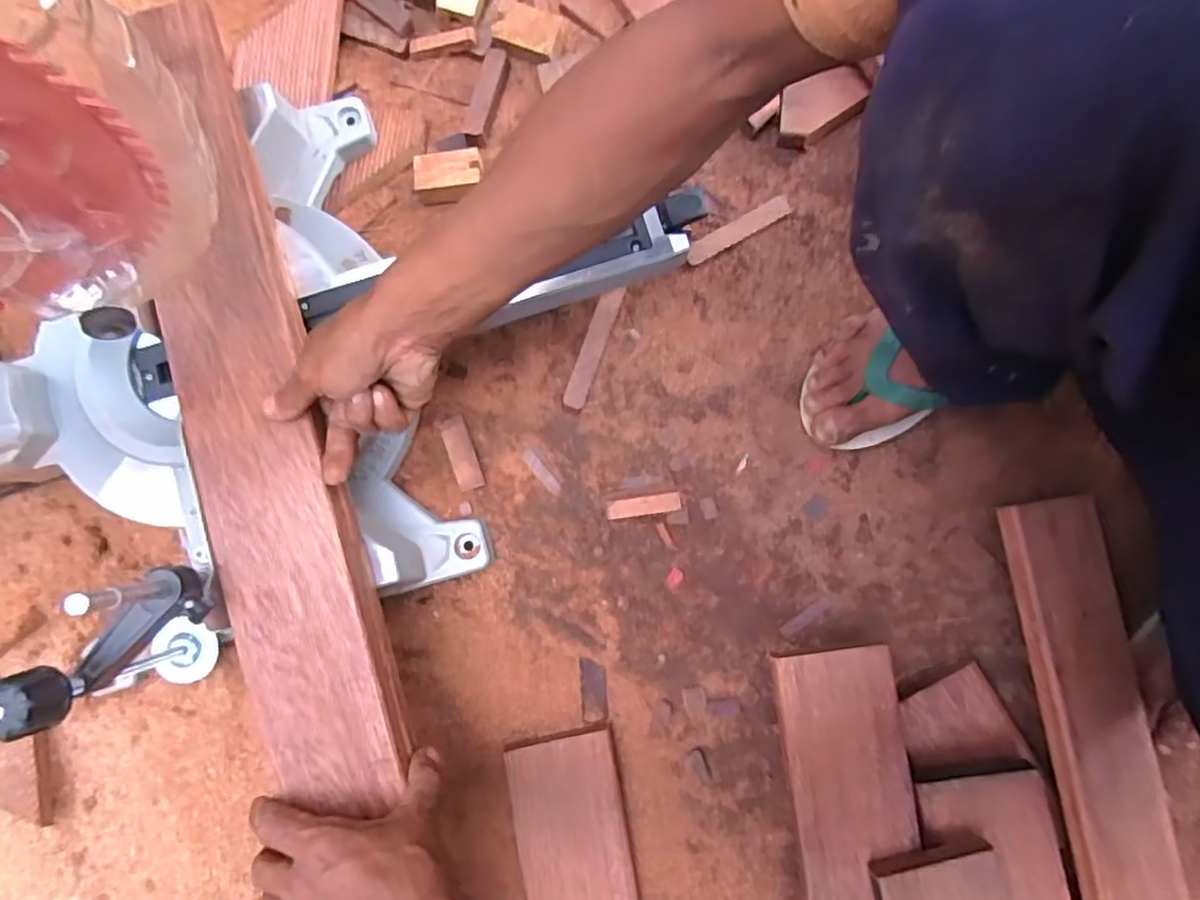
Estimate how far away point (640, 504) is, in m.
0.565
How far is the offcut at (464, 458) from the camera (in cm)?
56.5
